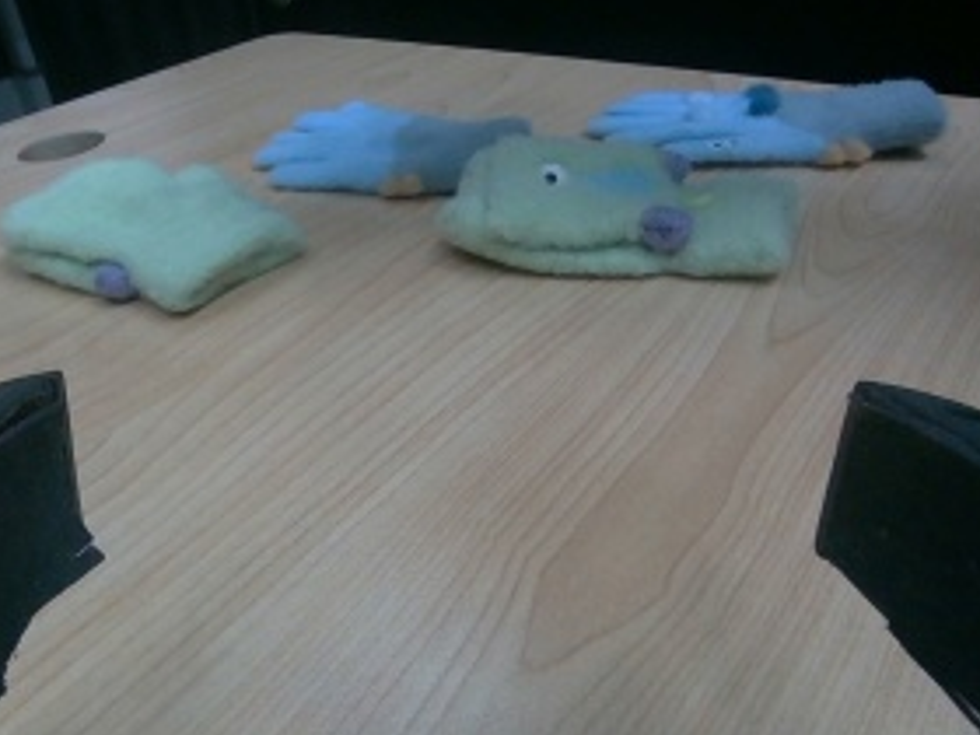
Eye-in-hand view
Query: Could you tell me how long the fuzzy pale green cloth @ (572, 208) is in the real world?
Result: 11.0 centimetres.
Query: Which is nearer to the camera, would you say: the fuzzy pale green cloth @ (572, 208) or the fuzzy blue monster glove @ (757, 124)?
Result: The fuzzy pale green cloth.
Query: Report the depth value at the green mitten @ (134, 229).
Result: 28.0 centimetres.
